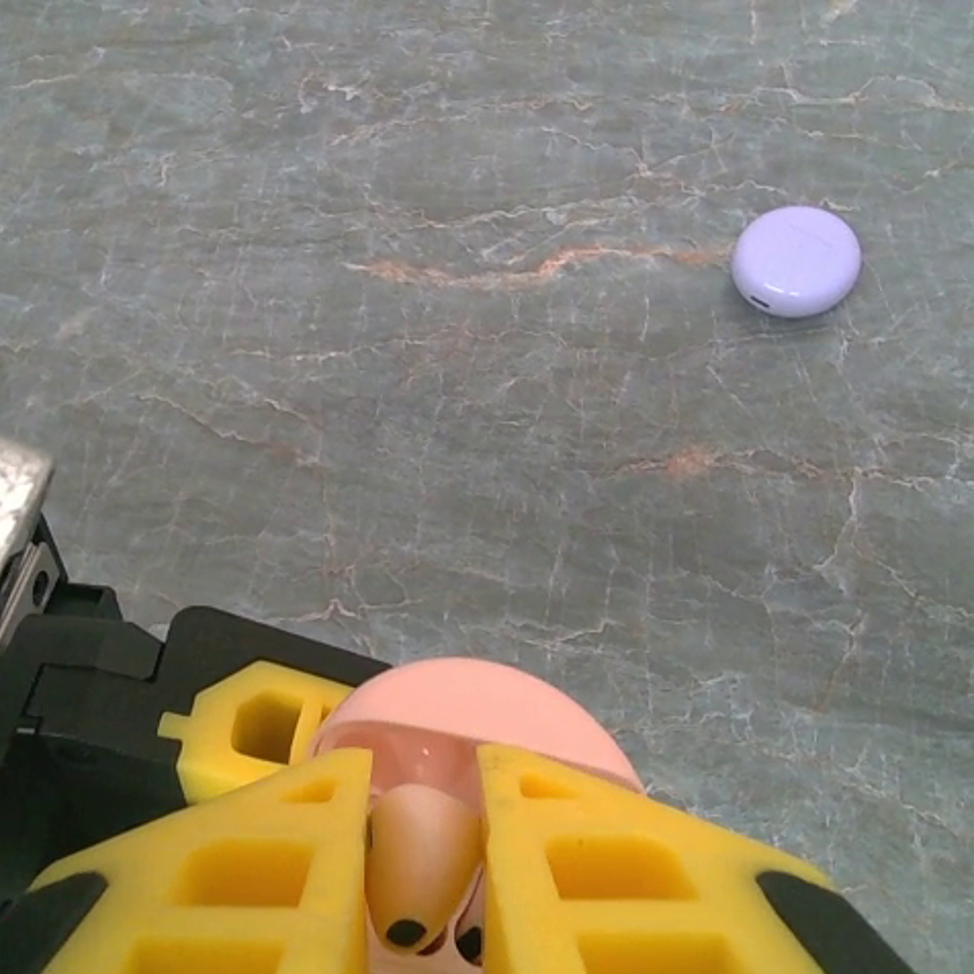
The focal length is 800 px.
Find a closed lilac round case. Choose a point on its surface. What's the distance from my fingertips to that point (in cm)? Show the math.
Where the fingertips would meet: pixel (430, 785), depth ~ 9.3 cm
Closed lilac round case: pixel (797, 260), depth ~ 32.2 cm
Ahead = object depth - fingertip depth = 32.2 - 9.3 = 22.9 cm
Right of the fingertips ~ 14.9 cm
Down from the fingertips ~ -12.6 cm
Total distance = sqrt(ahead**2 + right**2 + down**2) = sqrt(22.9**2 + 14.9**2 + (-12.6)**2) = 30.1 cm
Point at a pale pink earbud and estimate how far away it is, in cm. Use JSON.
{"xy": [424, 870], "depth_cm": 8.2}
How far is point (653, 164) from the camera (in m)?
0.378
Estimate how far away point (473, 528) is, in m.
0.324
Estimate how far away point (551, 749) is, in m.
0.103
